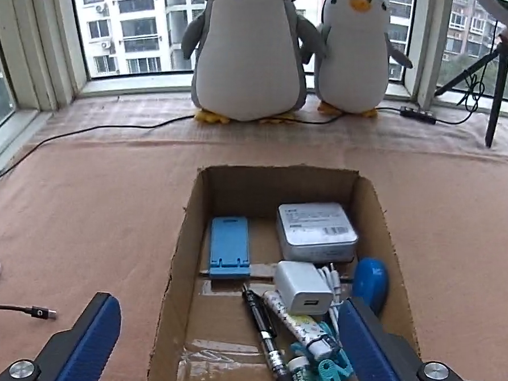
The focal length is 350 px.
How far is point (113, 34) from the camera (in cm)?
60.8
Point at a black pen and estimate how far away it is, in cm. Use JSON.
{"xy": [274, 355], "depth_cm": 24.7}
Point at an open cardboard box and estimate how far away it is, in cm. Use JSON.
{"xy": [171, 315], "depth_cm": 24.7}
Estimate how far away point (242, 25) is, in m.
0.448
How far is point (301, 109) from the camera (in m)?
0.574
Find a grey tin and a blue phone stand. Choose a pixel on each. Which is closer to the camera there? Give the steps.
Grey tin: pixel (316, 233), depth ≈ 31.1 cm
Blue phone stand: pixel (228, 242), depth ≈ 34.3 cm
Depths: 31.1 < 34.3
Answer: grey tin
